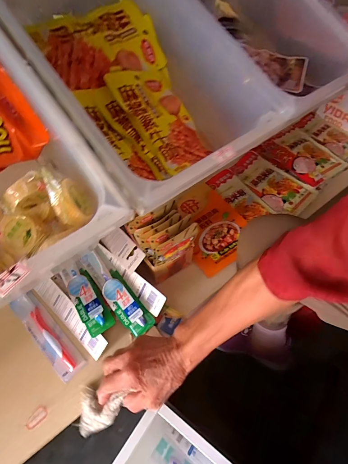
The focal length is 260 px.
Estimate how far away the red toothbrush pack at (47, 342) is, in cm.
42.2
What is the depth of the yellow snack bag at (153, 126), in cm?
34.7
